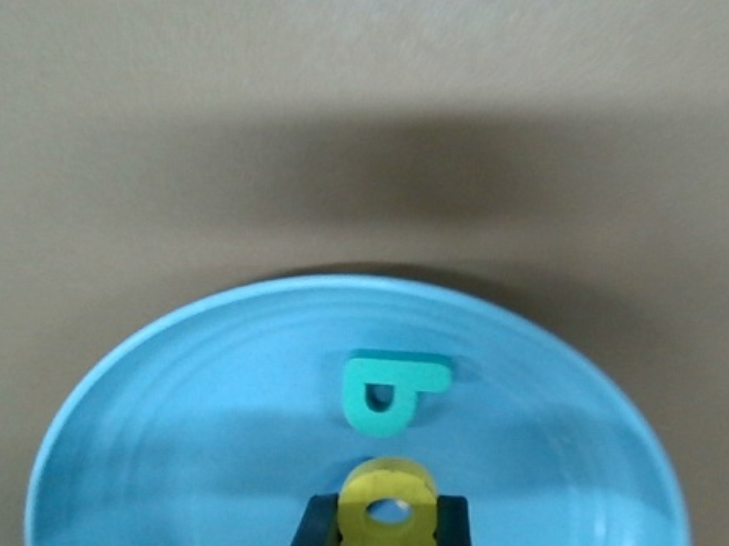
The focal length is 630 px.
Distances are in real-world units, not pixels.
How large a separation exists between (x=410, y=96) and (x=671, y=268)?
8.7 centimetres

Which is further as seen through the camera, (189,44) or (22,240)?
(22,240)

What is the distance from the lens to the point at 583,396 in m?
0.167

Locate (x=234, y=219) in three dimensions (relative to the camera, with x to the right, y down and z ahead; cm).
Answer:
(-3.6, -1.5, 18.1)

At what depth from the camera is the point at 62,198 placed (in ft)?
0.608

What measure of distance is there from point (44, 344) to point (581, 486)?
0.553 feet

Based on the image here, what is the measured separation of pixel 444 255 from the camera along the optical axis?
0.177 m

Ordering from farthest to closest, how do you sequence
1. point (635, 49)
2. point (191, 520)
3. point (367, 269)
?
point (191, 520), point (367, 269), point (635, 49)

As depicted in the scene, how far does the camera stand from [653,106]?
0.524 feet

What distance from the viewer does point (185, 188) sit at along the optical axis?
180 millimetres

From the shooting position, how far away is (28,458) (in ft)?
0.702

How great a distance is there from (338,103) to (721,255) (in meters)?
0.114

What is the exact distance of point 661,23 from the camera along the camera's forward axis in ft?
0.504

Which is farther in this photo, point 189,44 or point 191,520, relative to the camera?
point 191,520

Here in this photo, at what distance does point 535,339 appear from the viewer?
0.514 ft

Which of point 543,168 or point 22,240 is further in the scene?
point 22,240

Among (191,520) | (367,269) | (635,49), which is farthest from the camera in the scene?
(191,520)

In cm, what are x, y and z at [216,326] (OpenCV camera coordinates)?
(-3.9, 1.5, 17.4)

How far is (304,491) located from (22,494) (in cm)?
9.7

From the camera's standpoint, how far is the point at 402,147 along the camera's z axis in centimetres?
17.0

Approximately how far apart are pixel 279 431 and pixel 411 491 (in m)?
0.061

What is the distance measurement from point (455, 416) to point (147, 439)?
0.091 meters

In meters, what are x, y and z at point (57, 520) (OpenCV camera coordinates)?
(-0.091, 0.074, 0.194)
